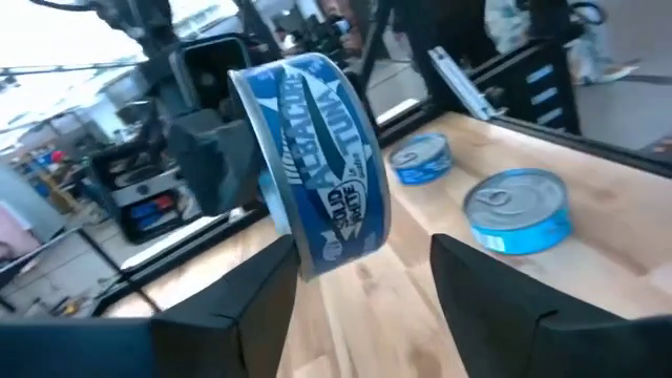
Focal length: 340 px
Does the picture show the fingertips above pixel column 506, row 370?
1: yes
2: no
1
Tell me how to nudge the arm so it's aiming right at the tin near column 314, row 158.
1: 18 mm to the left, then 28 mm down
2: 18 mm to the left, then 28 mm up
2
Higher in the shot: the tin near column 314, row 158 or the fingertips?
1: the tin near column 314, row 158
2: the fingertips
1
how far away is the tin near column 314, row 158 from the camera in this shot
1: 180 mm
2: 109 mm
2
